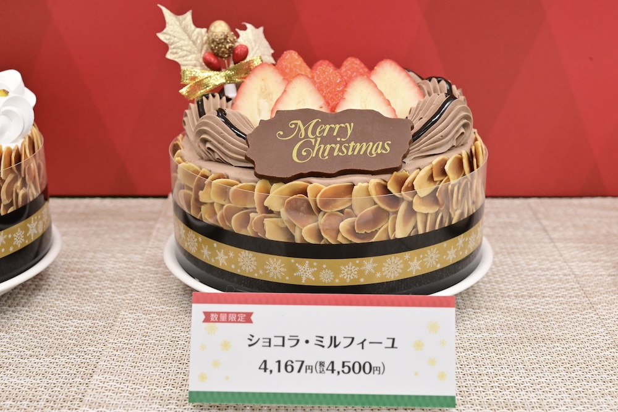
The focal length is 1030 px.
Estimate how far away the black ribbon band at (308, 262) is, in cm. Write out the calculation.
Opposite edges: (176, 242), (481, 246)
True size ~ 14.8 cm
Size in pixels = sqrt((481 - 176)**2 + (246 - 242)**2) = 305 px
Depth = focal length * true size / size in pixels = 1030 * 14.8 / 305 = 50.0 cm
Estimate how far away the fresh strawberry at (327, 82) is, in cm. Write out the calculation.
Opposite edges: (317, 62), (340, 101)
True size ~ 2.1 cm
Size in pixels = sqrt((340 - 317)**2 + (101 - 62)**2) = 45 px
Depth = focal length * true size / size in pixels = 1030 * 2.1 / 45 = 48.1 cm
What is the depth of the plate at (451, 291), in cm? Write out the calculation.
Opposite edges: (165, 265), (490, 267)
True size ~ 16.1 cm
Size in pixels = sqrt((490 - 165)**2 + (267 - 265)**2) = 325 px
Depth = focal length * true size / size in pixels = 1030 * 16.1 / 325 = 51.0 cm
